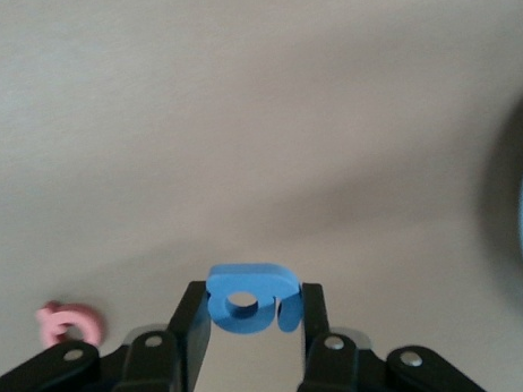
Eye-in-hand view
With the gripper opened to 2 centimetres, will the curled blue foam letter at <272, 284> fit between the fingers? No.
